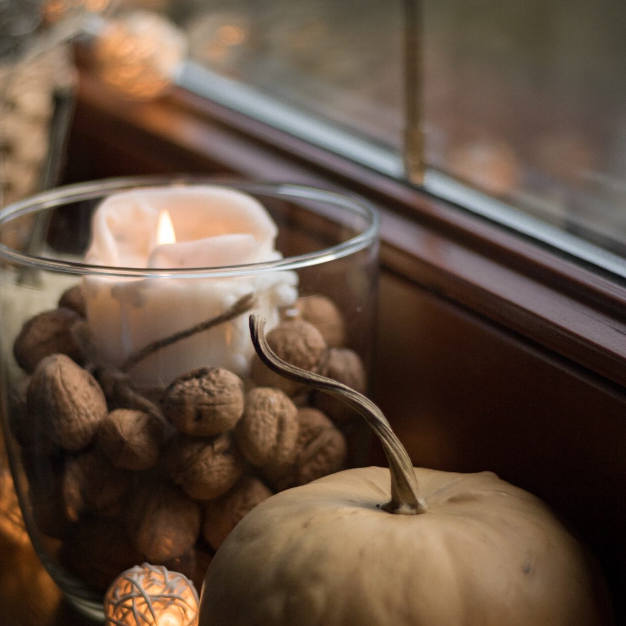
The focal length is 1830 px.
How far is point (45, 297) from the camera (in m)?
0.73
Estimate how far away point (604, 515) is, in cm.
70.3
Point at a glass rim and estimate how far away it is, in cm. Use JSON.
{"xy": [178, 182], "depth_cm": 81.7}
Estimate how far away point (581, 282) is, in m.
0.74
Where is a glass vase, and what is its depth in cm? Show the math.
Pixel: (173, 363)
Edges: (38, 555), (296, 186)
Size in the image = √((296 − 38)² + (555 − 186)²) = 450 px
Actual size ≈ 17.6 cm
Depth = focal length × actual size / size in the image = 1830 × 17.6 / 450 = 71.6 cm
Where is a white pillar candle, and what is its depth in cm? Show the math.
Pixel: (171, 296)
Edges: (95, 352), (261, 206)
Size in the image = √((261 − 95)² + (352 − 206)²) = 221 px
Actual size ≈ 8.6 cm
Depth = focal length × actual size / size in the image = 1830 × 8.6 / 221 = 71.2 cm
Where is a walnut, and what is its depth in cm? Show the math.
Pixel: (64, 404)
Edges: (52, 356), (75, 450)
Size in the image = √((75 − 52)² + (450 − 356)²) = 97 px
Actual size ≈ 3.7 cm
Depth = focal length × actual size / size in the image = 1830 × 3.7 / 97 = 69.8 cm
